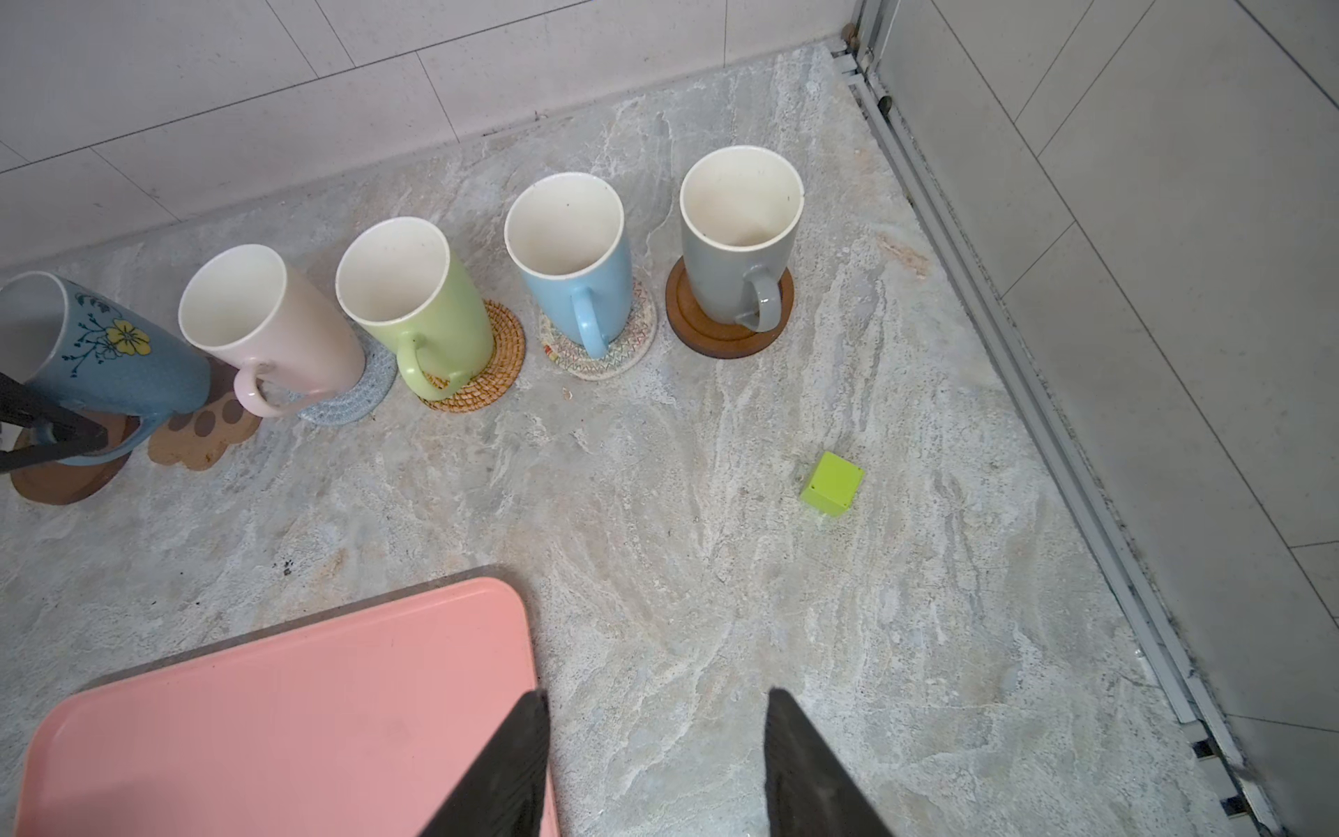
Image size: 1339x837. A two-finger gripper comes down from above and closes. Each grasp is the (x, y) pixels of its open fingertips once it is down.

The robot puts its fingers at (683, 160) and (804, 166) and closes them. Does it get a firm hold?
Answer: No

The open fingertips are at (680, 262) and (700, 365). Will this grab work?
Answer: No

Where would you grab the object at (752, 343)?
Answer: [[674, 236], [802, 240]]

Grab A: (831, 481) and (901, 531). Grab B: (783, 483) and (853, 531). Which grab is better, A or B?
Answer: B

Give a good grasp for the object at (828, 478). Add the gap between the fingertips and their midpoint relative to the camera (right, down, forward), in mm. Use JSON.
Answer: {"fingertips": [[794, 470], [860, 506]], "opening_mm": 52, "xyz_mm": [133, 31, 350]}

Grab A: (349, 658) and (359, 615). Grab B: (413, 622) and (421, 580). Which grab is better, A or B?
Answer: B

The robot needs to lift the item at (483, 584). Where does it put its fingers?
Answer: [[411, 627], [423, 576]]

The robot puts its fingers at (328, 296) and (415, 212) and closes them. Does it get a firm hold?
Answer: No

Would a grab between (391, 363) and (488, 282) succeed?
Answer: Yes

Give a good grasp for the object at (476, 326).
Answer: [[372, 347], [471, 262]]

